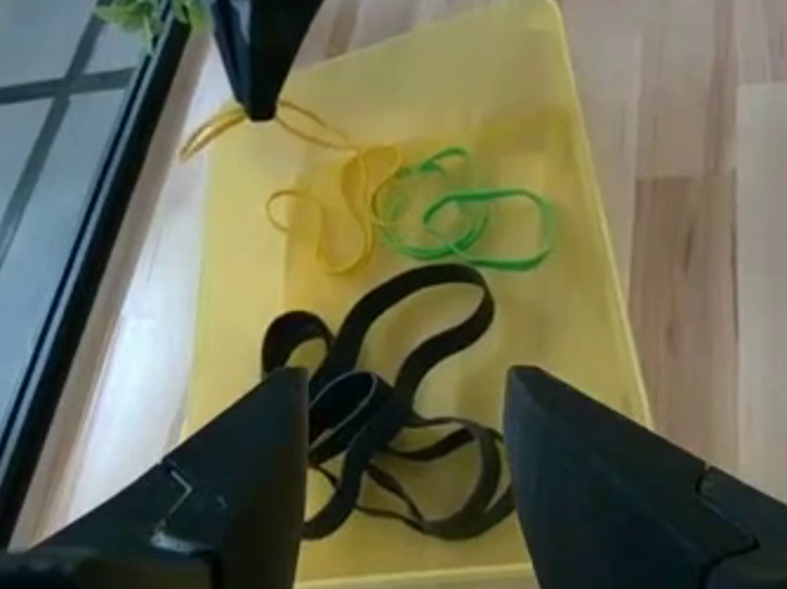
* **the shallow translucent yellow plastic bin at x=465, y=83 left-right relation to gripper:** right
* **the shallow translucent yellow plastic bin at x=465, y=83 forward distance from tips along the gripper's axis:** 315 millimeters
